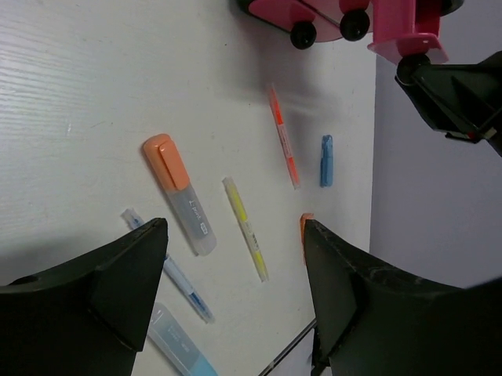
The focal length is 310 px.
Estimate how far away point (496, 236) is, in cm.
67.3
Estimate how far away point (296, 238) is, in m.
0.453
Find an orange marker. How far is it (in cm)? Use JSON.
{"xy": [272, 95], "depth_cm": 37.1}
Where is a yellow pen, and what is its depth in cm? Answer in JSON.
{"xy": [236, 203], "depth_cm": 32.6}
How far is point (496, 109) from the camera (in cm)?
27.8
